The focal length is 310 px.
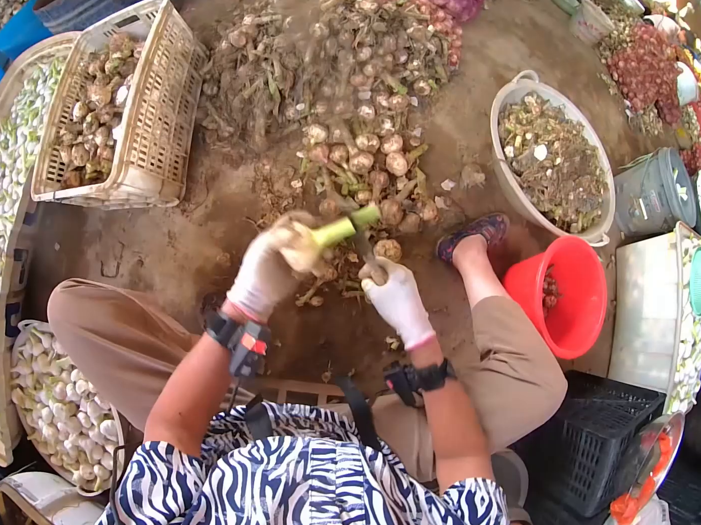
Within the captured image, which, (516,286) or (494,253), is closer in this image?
(516,286)

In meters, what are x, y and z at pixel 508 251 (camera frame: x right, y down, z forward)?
(0.485, -0.035, 0.856)

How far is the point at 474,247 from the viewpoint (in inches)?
28.50

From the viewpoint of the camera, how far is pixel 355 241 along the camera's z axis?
0.781 m

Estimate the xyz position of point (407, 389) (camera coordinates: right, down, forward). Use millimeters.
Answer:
(88, 187, 426)

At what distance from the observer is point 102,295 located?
349 mm

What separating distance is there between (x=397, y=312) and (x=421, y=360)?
76 mm

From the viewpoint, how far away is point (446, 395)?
388mm

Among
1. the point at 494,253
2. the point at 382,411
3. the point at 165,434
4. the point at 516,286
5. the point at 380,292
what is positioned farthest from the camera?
the point at 494,253

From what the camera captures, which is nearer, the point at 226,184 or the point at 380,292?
the point at 380,292

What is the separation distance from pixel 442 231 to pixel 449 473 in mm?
608

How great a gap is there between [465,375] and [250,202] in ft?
2.104

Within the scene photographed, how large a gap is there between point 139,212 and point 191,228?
184 mm

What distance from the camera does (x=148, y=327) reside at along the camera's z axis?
0.414 meters

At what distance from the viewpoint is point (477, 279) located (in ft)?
2.145

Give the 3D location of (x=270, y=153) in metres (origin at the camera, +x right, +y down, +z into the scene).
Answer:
(-0.210, -0.293, 0.771)

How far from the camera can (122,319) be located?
0.354m

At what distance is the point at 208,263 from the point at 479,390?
67.3 cm

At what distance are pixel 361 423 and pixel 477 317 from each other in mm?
331

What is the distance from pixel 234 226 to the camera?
74.4cm

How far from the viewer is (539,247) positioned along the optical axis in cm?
86.4

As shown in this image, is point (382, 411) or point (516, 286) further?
point (516, 286)

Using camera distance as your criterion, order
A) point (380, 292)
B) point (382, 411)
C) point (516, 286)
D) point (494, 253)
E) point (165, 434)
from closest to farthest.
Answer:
1. point (165, 434)
2. point (380, 292)
3. point (382, 411)
4. point (516, 286)
5. point (494, 253)
